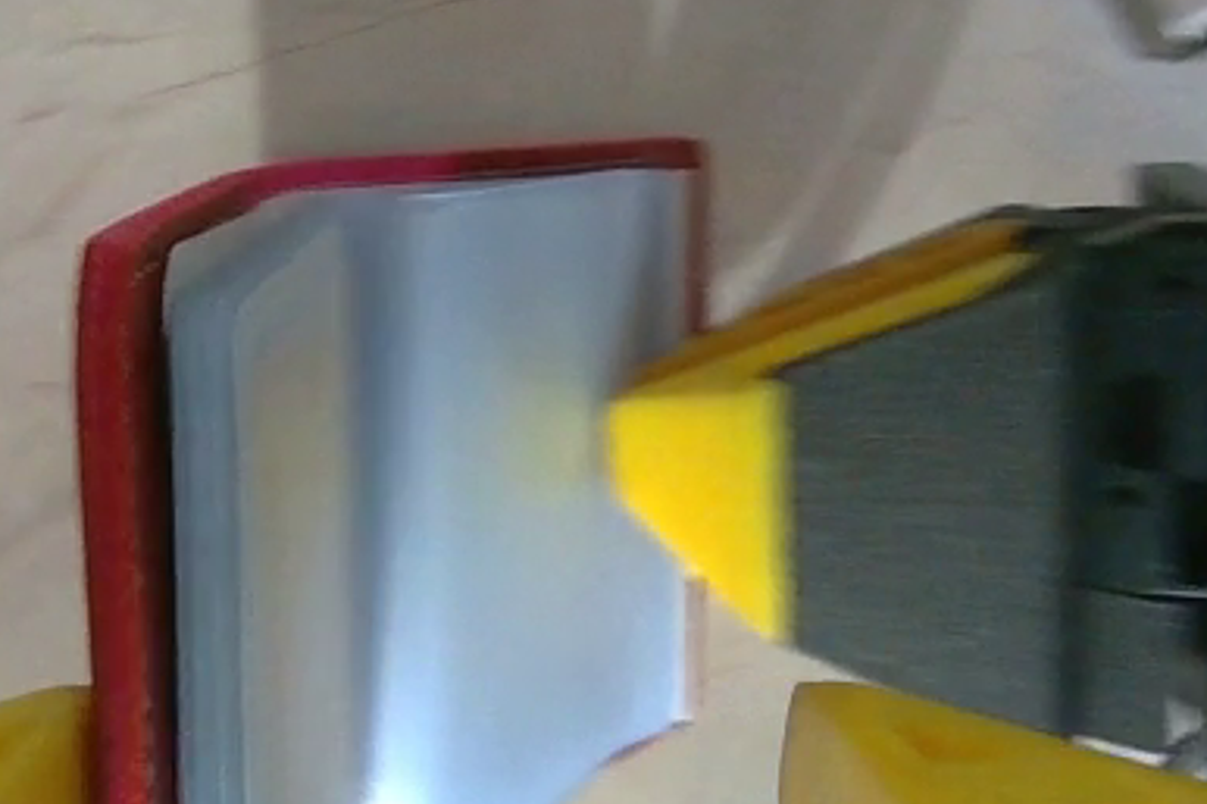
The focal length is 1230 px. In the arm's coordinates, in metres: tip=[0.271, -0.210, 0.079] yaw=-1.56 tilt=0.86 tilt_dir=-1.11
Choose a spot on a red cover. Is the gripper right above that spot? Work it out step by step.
Red cover: at (129, 727)
Going straight down, the gripper lands at: (254, 659)
Offset right in the image ≈ -0.018 m
Offset up in the image ≈ 0.002 m
Image right, in the arm's axes = (cos(yaw), sin(yaw)) = (cos(-1.56), sin(-1.56)) = (0.011, -1.000)
Image up, in the arm's axes = (-sin(yaw), cos(yaw)) = (1.000, 0.011)
Move = offset right * image right + offset up * image up = -0.018 * (0.011, -1.000) + 0.002 * (1.000, 0.011) = (0.002, 0.018) m
Goal = tip + move = (0.271, -0.210) + (0.002, 0.018) = (0.273, -0.192) m
Length of the move = sqrt(0.002^2 + 0.018^2) = 0.018 m
Lined up (within 0.02 m)? 0.018 < 0.02, so yes
